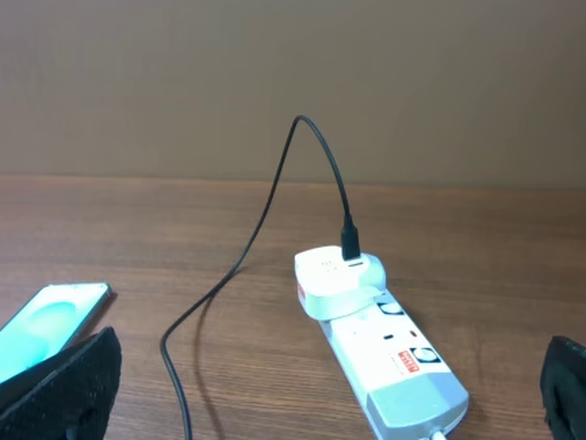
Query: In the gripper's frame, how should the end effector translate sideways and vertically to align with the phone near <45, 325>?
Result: Left: 24.5 cm, down: 18.4 cm.
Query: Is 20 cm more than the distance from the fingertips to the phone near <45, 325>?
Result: Nope.
